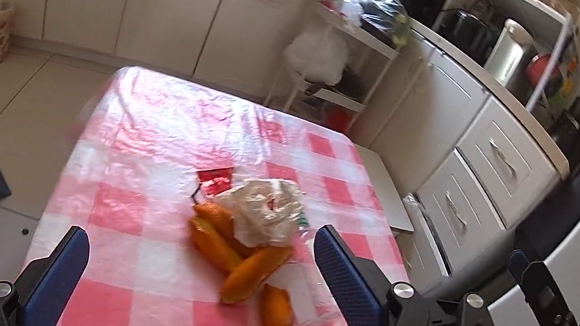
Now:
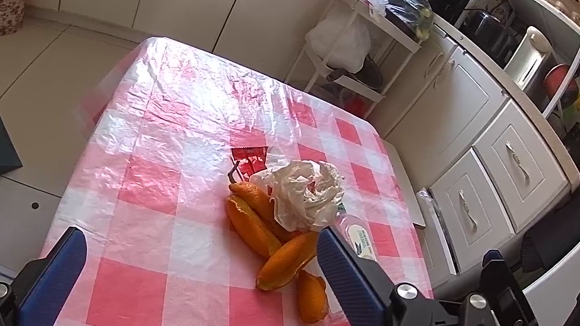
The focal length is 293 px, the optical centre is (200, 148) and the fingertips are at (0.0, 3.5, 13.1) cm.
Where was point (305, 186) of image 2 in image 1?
[263, 204]
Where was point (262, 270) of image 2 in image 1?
[224, 285]
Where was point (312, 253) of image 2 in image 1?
[274, 267]
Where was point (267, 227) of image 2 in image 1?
[229, 244]
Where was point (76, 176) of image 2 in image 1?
[50, 203]
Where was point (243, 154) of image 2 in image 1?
[209, 176]
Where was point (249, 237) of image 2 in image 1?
[212, 254]
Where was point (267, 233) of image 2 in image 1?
[228, 250]
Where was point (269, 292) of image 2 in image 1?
[233, 305]
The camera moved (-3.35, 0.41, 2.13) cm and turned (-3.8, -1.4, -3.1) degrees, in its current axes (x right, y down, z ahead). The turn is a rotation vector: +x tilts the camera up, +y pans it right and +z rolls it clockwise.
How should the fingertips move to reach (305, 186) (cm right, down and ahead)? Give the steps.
Same point in image 1: (263, 204)
Lens distortion: too large to triangulate
Depth ≈ 26.9 cm
Right of the camera ≈ 10.2 cm
Down from the camera ≈ 3.7 cm
From the fingertips = (right, down, depth) - fingertips = (10.2, 3.7, 26.9) - (0.0, 3.5, 13.1) = (10.2, 0.2, 13.8) cm
Between the fingers? no
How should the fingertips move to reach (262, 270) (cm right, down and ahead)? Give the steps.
Same point in image 1: (224, 285)
Lens distortion: too large to triangulate
Depth ≈ 24.3 cm
Right of the camera ≈ 5.6 cm
Down from the camera ≈ 11.0 cm
From the fingertips = (right, down, depth) - fingertips = (5.6, 11.0, 24.3) - (0.0, 3.5, 13.1) = (5.6, 7.5, 11.2) cm
Between the fingers? no
